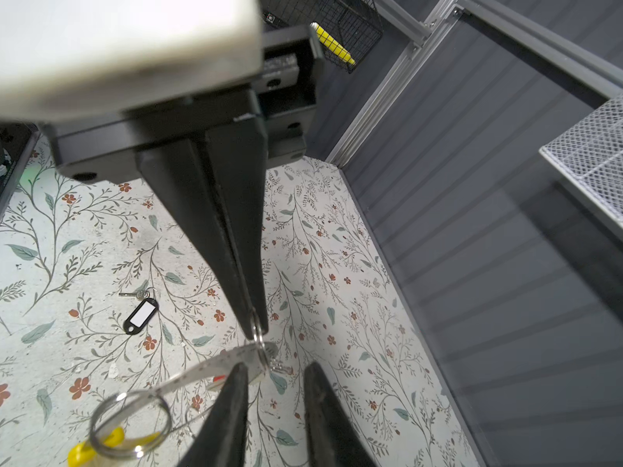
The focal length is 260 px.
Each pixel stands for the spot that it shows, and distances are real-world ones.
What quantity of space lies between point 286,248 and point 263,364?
42.2 centimetres

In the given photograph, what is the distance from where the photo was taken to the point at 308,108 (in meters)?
0.11

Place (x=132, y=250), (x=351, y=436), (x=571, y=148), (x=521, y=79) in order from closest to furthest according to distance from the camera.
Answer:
(x=351, y=436)
(x=132, y=250)
(x=571, y=148)
(x=521, y=79)

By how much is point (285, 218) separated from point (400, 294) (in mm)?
333

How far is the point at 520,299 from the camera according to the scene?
1.692 ft

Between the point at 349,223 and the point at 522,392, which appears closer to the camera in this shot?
the point at 522,392

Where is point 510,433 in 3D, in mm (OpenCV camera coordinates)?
(338, 323, 508)

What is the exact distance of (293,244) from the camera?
54.7cm

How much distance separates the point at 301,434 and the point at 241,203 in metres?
0.37

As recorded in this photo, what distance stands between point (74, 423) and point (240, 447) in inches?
12.05

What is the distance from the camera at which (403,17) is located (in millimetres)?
619

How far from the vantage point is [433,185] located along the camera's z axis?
660 mm

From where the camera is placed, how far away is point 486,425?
0.54 meters

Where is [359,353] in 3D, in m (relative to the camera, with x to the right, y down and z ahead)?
(0.082, 0.200, 0.485)

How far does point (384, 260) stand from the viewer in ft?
2.31

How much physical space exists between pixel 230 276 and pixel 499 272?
585 mm

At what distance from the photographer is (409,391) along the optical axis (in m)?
0.50

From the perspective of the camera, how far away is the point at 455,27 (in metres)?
0.65

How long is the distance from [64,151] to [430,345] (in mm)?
699

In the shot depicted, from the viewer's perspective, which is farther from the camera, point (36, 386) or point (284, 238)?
point (284, 238)

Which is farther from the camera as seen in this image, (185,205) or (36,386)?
(36,386)

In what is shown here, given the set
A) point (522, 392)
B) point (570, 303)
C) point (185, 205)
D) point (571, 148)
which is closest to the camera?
point (185, 205)

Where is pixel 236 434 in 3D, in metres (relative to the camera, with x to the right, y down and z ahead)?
(-0.018, 0.045, 0.062)
